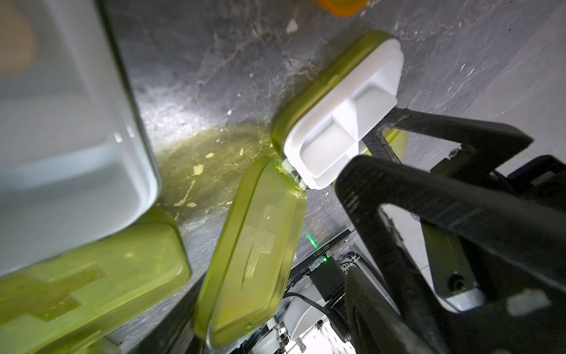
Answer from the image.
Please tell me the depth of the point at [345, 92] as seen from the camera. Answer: 8.6 cm, roughly.
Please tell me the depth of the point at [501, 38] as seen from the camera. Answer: 21.2 cm, roughly.
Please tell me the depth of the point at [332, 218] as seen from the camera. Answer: 28.5 cm, roughly.
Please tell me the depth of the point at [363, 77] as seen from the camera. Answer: 8.6 cm, roughly.
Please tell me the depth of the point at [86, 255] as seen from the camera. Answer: 7.3 cm, roughly.
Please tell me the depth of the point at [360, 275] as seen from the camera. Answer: 8.6 cm, roughly.
